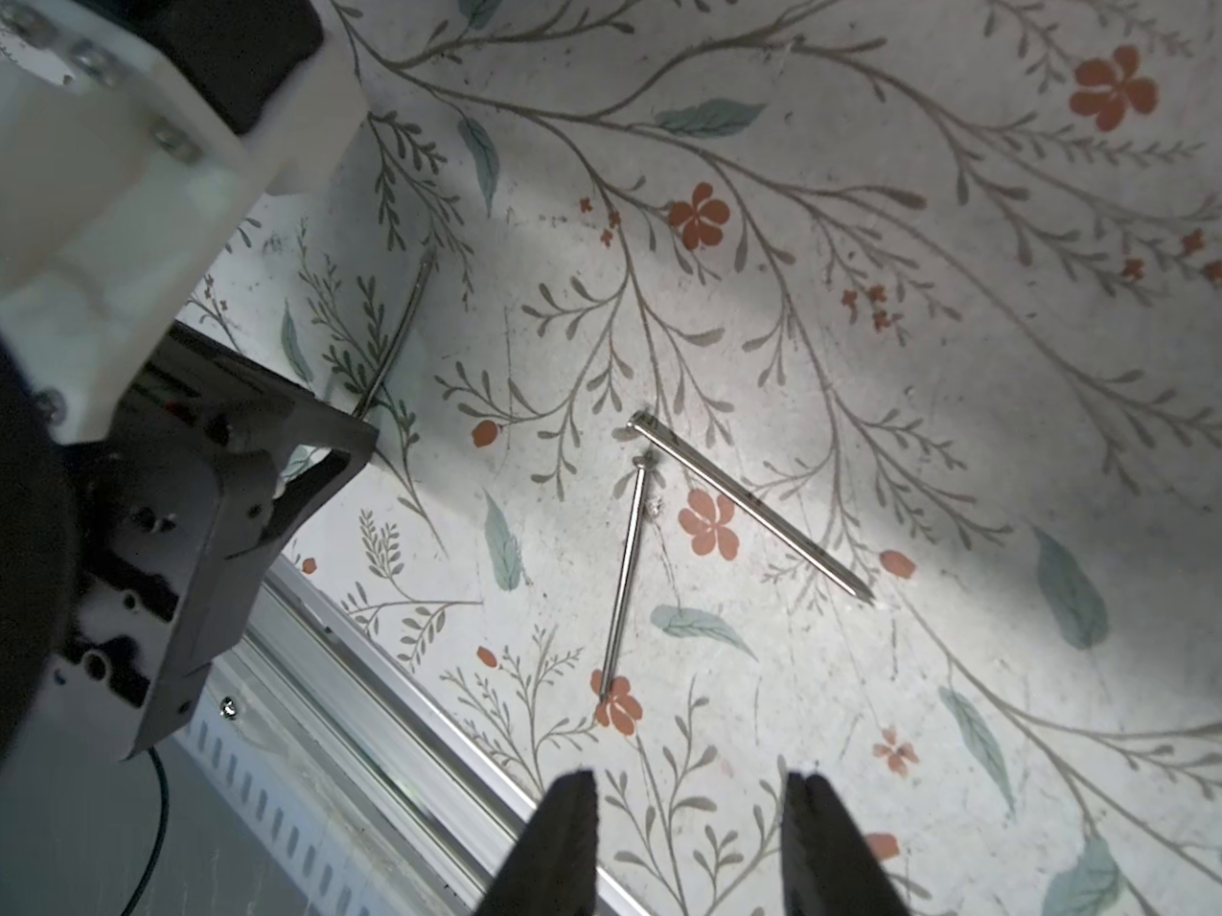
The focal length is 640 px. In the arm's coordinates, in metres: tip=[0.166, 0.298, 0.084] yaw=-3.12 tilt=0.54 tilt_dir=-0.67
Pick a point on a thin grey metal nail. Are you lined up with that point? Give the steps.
Thin grey metal nail: pixel (643, 422)
Where the gripper would land: (826, 618)
Gap right in the picture: about -0.051 m
Gap up in the picture: about 0.044 m
Picture right, in the arm's axes = (cos(yaw), sin(yaw)) = (cos(-3.12), sin(-3.12)) = (-1.000, -0.022)
Picture up, in the arm's axes = (-sin(yaw), cos(yaw)) = (0.022, -1.000)
Move = gap right * picture right + gap up * picture up = -0.051 * (-1.000, -0.022) + 0.044 * (0.022, -1.000) = (0.052, -0.043) m
Goal = tip + move = (0.166, 0.298) + (0.052, -0.043) = (0.218, 0.255) m
Length of the move = sqrt(0.052^2 + (-0.043)^2) = 0.067 m
Lined up (within 0.02 m)? 0.067 >= 0.02, so no
